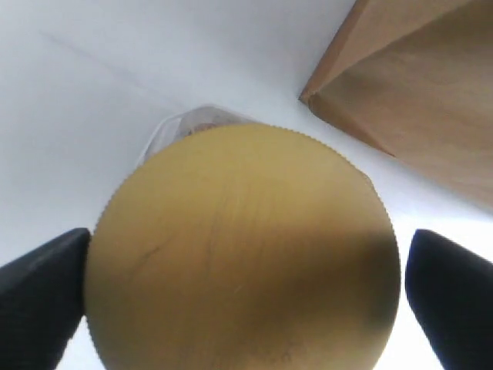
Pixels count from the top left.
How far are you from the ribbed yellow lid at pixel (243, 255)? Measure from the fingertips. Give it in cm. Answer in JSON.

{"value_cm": 1.2}

